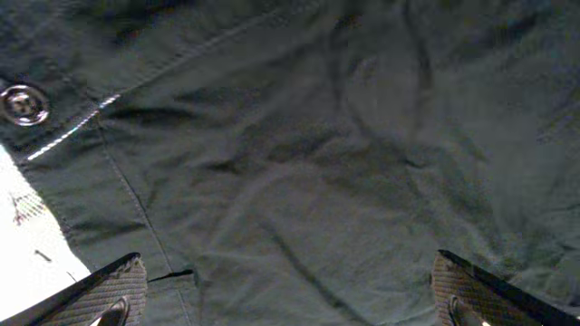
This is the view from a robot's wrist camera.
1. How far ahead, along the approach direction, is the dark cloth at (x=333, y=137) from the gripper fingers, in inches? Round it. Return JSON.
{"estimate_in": 3}
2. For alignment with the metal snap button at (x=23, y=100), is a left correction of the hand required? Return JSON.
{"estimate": true}
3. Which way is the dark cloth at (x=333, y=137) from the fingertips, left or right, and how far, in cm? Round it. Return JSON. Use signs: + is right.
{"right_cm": 2}
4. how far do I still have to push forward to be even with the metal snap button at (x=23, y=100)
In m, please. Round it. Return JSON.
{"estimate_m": 0.05}
